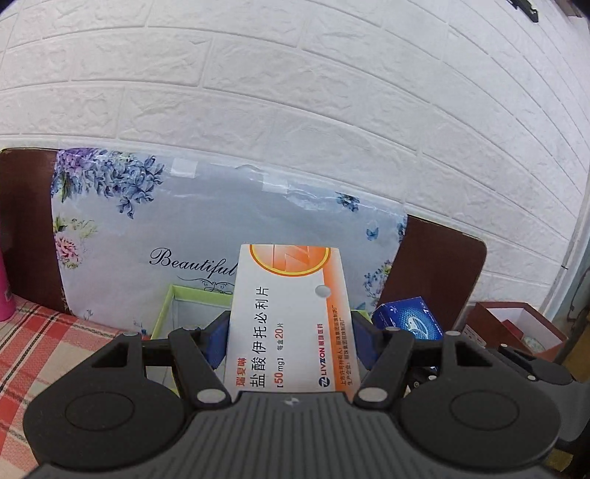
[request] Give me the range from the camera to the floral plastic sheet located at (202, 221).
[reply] Looks like 0.305 m.
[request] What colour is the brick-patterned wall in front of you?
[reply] White
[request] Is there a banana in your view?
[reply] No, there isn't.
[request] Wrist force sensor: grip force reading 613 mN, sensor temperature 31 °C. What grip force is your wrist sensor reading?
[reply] 613 mN
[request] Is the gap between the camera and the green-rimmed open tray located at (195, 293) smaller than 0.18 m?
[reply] no
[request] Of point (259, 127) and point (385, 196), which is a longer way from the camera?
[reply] I'd go with point (385, 196).
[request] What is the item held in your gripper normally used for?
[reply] It is a box used for packaging and storing medicine tablets.
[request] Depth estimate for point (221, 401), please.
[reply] That's 0.056 m.
